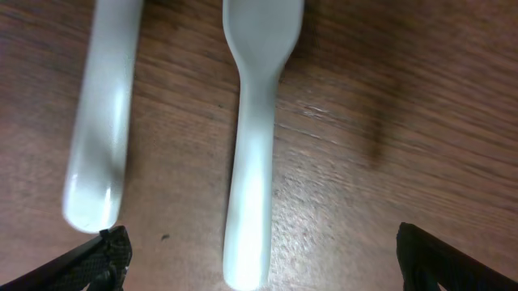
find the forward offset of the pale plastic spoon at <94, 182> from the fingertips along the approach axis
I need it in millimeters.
about 16 mm
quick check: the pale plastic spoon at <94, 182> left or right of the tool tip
left
